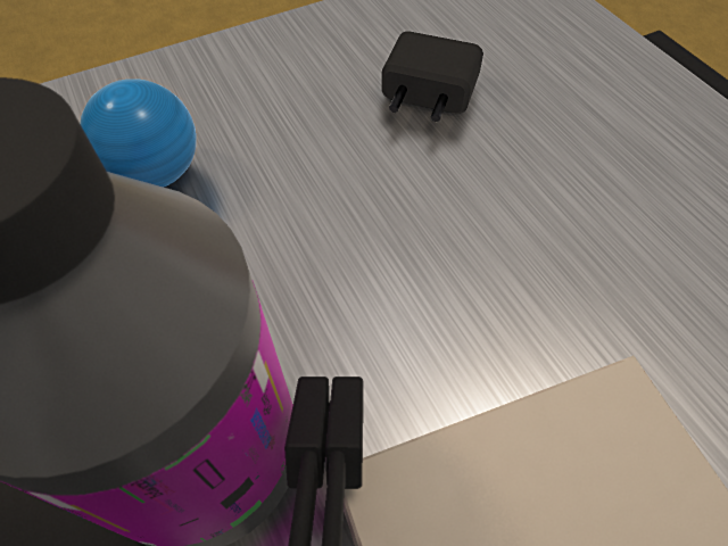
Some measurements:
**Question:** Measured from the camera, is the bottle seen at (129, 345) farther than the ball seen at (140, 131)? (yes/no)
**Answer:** no

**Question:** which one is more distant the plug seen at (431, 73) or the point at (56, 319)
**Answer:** plug seen at (431, 73)

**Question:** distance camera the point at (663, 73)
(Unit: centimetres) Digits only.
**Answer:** 27.3

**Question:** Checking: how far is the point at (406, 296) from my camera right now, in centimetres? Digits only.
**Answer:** 20.4

